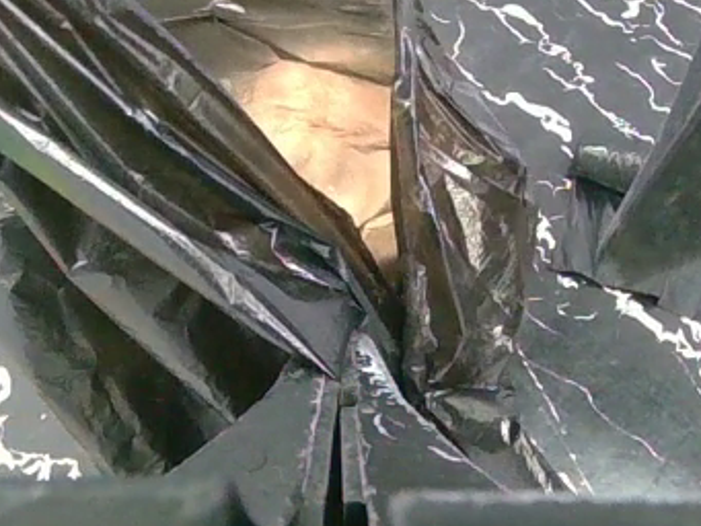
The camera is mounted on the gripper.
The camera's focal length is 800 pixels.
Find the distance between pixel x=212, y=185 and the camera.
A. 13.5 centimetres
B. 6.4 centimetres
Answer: A.
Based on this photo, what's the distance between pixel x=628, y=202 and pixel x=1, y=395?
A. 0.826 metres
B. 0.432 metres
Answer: B.
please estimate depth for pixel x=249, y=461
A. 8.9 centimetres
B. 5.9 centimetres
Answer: A.
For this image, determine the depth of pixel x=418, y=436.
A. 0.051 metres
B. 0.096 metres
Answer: B.
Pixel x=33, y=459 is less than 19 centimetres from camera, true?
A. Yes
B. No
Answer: B.
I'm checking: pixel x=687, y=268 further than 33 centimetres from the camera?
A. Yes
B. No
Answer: A.
